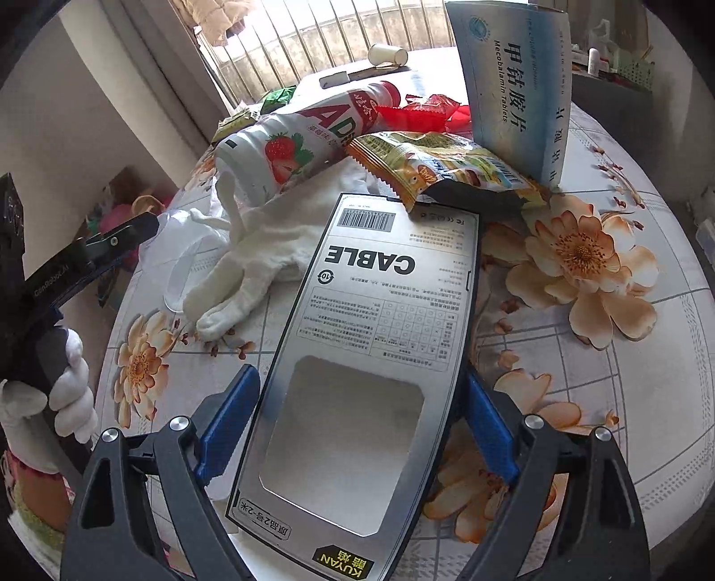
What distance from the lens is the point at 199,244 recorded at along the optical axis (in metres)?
0.226

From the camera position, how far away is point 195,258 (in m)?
0.217

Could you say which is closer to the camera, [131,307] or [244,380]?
[244,380]

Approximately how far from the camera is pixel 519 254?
132 mm

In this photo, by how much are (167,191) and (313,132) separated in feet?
3.710

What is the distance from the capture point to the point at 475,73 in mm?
120

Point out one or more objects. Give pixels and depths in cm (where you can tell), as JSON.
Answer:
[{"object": "flat grey CABLE box", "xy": [371, 358]}, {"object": "red wrapper", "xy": [429, 110], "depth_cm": 17.5}, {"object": "blue tablet box", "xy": [514, 81]}, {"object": "yellow snack packet", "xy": [429, 166], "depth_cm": 12.8}]

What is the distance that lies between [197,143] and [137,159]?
0.310 m

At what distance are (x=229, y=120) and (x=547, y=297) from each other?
0.525 meters

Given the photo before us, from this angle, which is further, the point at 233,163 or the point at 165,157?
the point at 165,157

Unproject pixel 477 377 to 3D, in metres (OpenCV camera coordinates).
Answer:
(0.046, 0.031, 0.093)

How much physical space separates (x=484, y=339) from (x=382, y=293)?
55mm

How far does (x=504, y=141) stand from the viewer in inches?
5.59

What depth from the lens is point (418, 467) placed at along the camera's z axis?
0.078 m

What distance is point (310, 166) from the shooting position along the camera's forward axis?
208 mm

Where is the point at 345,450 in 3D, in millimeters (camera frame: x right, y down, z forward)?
(-3, 54, 85)

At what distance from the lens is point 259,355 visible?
14.8 centimetres

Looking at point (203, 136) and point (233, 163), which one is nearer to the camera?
point (233, 163)
